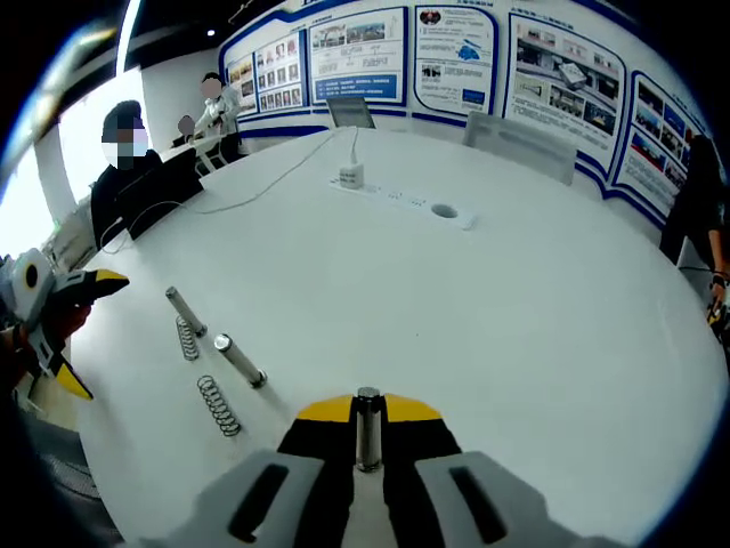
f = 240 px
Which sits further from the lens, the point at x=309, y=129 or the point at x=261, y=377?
The more distant is the point at x=309, y=129.
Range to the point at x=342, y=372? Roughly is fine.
I'd say 169 millimeters.
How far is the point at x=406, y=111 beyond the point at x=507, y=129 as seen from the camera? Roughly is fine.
The gap is 1075 millimeters.
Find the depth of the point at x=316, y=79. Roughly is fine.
The camera is 1849 millimeters from the point at x=316, y=79.
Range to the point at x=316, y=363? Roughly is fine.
Roughly 174 millimeters from the viewpoint.
